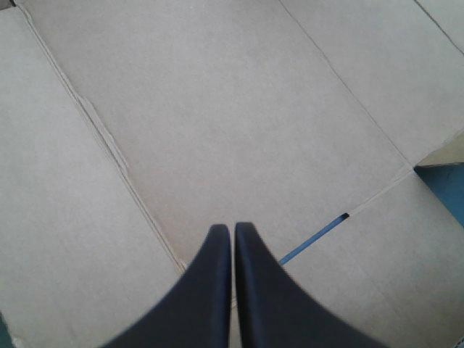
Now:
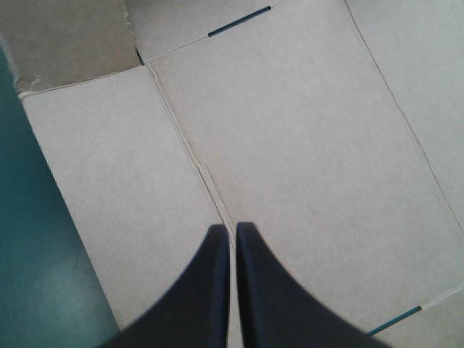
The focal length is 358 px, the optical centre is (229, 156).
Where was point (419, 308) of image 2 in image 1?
[346, 215]
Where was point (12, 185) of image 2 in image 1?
out of view
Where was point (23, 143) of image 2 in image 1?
out of view
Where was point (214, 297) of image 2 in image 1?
on the gripper
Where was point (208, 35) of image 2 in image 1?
out of view
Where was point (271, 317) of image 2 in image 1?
on the gripper
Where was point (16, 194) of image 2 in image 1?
out of view
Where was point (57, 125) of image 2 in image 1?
out of view
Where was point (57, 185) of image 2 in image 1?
out of view
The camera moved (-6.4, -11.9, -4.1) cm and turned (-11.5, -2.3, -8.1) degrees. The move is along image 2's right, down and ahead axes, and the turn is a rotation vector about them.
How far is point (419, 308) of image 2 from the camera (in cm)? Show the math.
In image 1: (346, 215)
Lens distortion: small
Corrected for the turn = (346, 215) rotated by (11.5, 2.3, 8.1) degrees = (355, 160)
Disparity in y = 160 - 308 = -148 px
Pixels from centre = 160 - 156 = 4 px
Depth = (focal length * move down - pixels from centre * move ahead) / disparity = (358 * (-11.9) - 4 * (-4.1)) / (-148) = (-4260.2 - (-16.4)) / (-148) = -4243.8 / (-148) = 28.7 cm
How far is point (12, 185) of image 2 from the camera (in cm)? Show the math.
In image 1: out of view, so can't triangulate
Estimated depth ≈ 28.7 cm
